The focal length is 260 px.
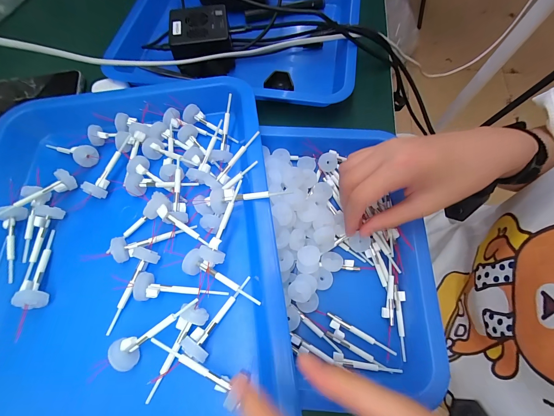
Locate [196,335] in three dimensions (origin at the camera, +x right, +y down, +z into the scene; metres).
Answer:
(-0.057, 0.089, 0.183)

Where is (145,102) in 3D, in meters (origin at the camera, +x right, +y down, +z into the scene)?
(-0.137, -0.110, 0.271)

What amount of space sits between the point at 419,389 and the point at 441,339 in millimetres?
45

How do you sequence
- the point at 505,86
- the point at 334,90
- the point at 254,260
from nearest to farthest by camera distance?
1. the point at 254,260
2. the point at 334,90
3. the point at 505,86

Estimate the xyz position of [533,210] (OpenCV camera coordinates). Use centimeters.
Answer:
(25.5, 0.2, 25.8)

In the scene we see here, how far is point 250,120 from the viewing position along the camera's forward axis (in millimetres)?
279

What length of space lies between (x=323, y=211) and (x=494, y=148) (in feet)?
0.483

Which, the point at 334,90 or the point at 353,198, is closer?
the point at 353,198

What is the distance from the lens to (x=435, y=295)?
236 millimetres

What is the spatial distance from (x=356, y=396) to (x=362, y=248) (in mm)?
146

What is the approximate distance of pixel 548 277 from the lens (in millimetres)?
229

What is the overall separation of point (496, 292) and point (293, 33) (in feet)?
1.384

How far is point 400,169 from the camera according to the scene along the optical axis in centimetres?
19.1

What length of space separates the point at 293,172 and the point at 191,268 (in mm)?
128

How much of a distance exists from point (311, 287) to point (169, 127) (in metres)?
0.215

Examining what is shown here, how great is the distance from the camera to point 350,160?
0.237 m

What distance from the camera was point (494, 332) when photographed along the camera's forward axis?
27.0cm

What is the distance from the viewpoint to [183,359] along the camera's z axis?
0.173m

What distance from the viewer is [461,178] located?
19.7cm

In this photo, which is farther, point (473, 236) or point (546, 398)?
point (473, 236)

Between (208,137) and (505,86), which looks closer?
(208,137)

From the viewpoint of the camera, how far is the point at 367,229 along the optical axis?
0.778ft

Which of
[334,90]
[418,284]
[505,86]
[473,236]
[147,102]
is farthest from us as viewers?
[505,86]
